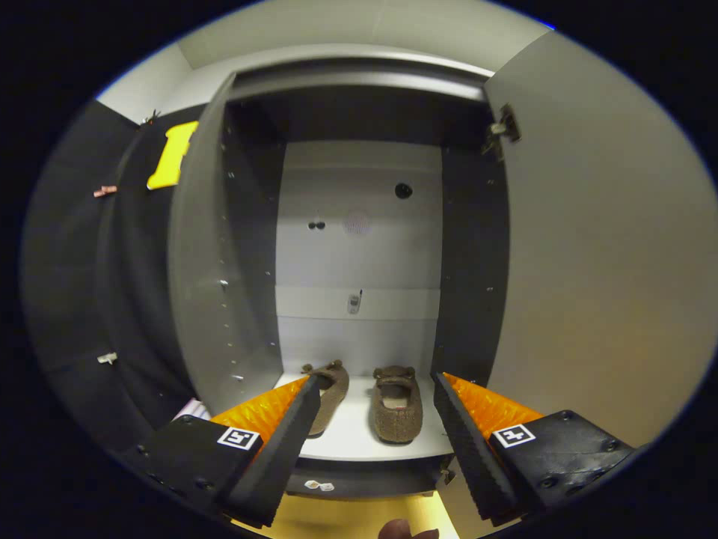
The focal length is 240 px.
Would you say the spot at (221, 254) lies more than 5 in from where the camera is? yes
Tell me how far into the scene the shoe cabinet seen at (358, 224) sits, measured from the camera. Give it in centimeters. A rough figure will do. About 47 cm from the camera.
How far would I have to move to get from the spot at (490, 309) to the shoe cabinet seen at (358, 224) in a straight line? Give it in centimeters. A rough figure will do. Just about 30 cm.
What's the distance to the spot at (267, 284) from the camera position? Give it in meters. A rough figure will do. Looks like 0.44 m.
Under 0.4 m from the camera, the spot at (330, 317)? no
